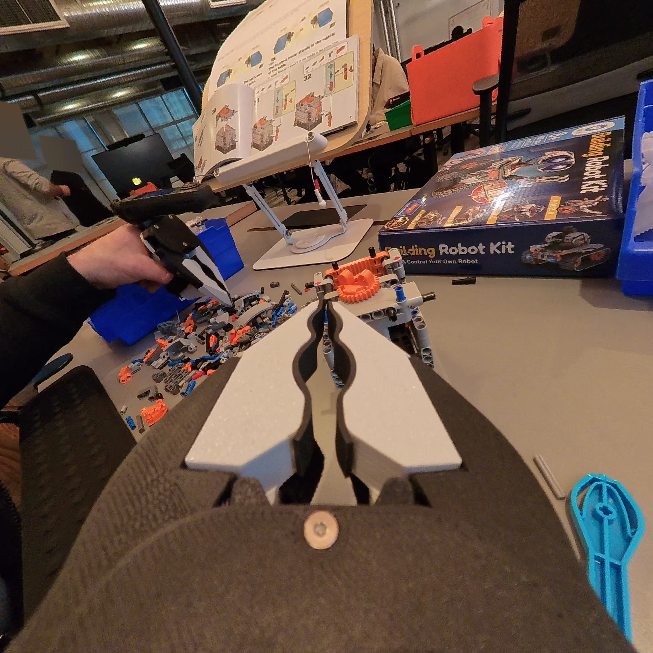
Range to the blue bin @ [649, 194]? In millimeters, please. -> ~275 mm.
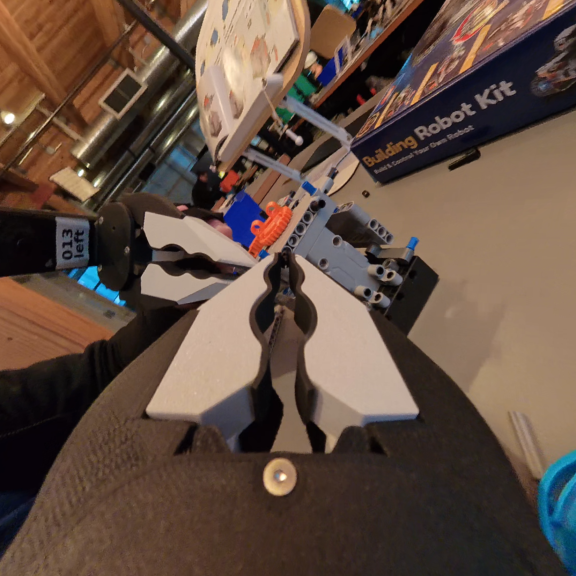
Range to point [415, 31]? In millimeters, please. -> ~1482 mm.
